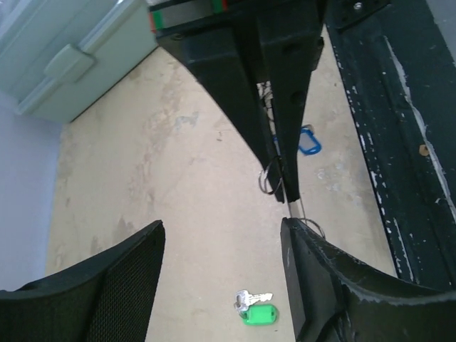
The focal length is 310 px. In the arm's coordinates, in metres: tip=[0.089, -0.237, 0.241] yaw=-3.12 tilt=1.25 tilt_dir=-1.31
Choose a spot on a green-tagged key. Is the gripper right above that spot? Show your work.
Green-tagged key: pixel (260, 313)
Spot straight below the gripper: (355, 255)
Error right in the image ≈ -0.116 m
Error up in the image ≈ -0.064 m
Image right, in the arm's axes = (cos(yaw), sin(yaw)) = (cos(-3.12), sin(-3.12)) = (-1.000, -0.022)
Image up, in the arm's axes = (-sin(yaw), cos(yaw)) = (0.022, -1.000)
Move = error right · image right + error up · image up = -0.116 · (-1.000, -0.022) + (-0.064) · (0.022, -1.000) = (0.115, 0.067) m
Target = tip + move = (0.089, -0.237) + (0.115, 0.067) = (0.204, -0.170) m
Length of the move = √(0.115² + 0.067²) = 0.133 m
Lined up (within 0.02 m)? 0.133 ≥ 0.02, so no
